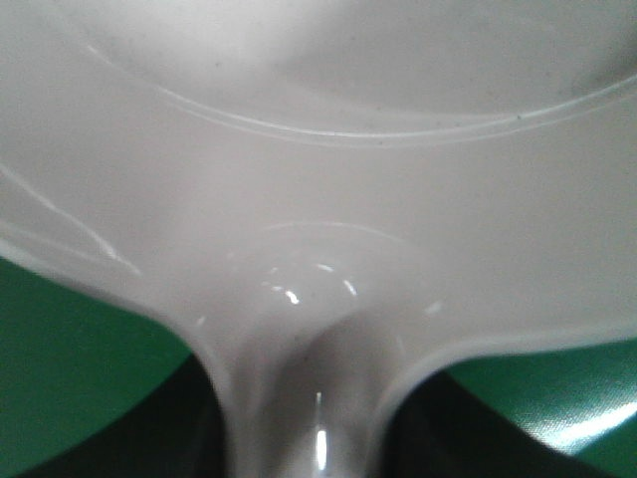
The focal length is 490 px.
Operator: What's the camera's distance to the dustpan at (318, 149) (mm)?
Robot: 114 millimeters
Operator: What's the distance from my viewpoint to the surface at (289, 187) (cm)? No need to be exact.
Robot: 11 centimeters
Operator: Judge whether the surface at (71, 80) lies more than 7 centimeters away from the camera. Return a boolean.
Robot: true
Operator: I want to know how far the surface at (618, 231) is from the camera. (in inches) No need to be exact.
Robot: 4 inches
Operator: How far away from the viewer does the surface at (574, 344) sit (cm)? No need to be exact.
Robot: 13 centimeters
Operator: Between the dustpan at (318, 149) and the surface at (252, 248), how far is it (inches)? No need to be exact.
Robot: 1 inch
